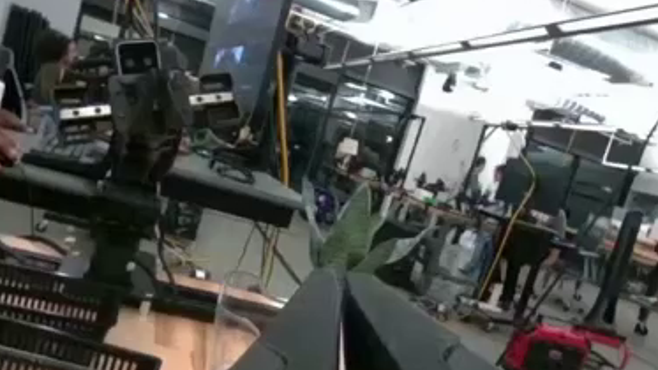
Prompt: Camera distance of the surface at (630,307)?
A. 283 cm
B. 150 cm
C. 537 cm
D. 1019 cm
Response: C

Prompt: The surface at (607,67) — depth?
A. 1151 cm
B. 559 cm
C. 272 cm
D. 132 cm
Response: B

Prompt: Say how far the surface at (531,9) is from the surface at (547,60).
A. 112 cm
B. 53 cm
Response: B

Prompt: Estimate the real-world distance between the surface at (630,307) and the surface at (604,224).
A. 161 cm
B. 41 cm
C. 82 cm
D. 319 cm
Response: C

Prompt: Could you estimate how far the surface at (547,60) is from the camera?
A. 2290 cm
B. 1440 cm
C. 569 cm
D. 906 cm
Response: C

